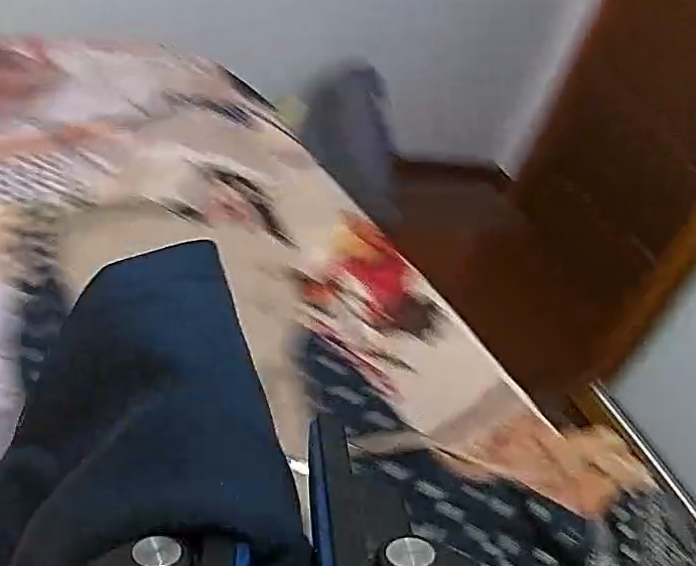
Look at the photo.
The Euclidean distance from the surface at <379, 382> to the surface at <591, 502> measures 7.8 inches.
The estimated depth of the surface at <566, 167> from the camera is 82.3 inches.
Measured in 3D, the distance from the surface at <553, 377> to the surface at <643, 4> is 50.4 inches.
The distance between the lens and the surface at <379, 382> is 19.0 inches.
